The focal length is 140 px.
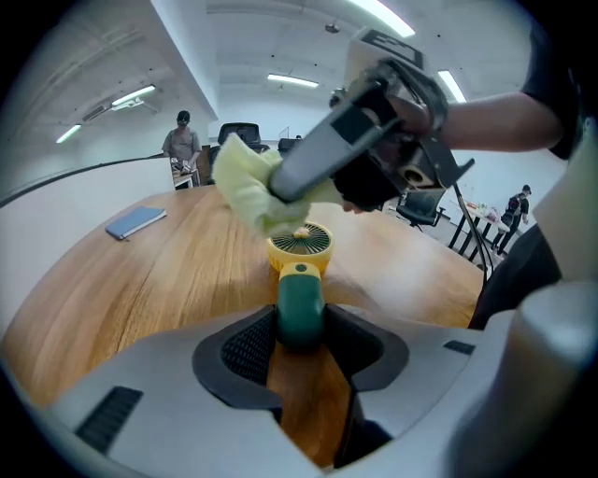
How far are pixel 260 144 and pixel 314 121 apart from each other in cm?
413.2

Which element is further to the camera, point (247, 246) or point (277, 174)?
point (247, 246)

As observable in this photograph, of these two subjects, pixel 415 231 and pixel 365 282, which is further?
pixel 415 231

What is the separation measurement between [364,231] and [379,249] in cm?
6.8

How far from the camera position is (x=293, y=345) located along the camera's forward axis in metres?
0.068

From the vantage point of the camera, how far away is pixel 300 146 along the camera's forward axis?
0.096m

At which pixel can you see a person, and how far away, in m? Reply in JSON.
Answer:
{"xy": [182, 143], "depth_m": 1.398}

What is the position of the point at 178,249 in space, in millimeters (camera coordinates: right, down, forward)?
(-195, 18, 190)

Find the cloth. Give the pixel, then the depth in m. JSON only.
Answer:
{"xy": [245, 188], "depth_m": 0.105}

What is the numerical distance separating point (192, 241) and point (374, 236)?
0.333 meters

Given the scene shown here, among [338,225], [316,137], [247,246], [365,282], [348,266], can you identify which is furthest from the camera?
[338,225]

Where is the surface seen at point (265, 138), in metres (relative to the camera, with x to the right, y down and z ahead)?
(-1.000, -3.023, 3.704)

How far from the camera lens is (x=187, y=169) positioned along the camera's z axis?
5.109 feet

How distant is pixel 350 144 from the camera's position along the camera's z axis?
0.296 ft

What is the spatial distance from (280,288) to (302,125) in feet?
16.877

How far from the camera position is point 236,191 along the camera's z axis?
0.106 m

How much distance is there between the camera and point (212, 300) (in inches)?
4.88

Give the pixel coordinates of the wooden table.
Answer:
[141, 290]

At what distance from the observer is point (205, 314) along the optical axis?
11.0 cm

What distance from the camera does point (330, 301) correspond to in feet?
0.439

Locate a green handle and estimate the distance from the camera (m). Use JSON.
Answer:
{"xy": [299, 307], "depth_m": 0.074}
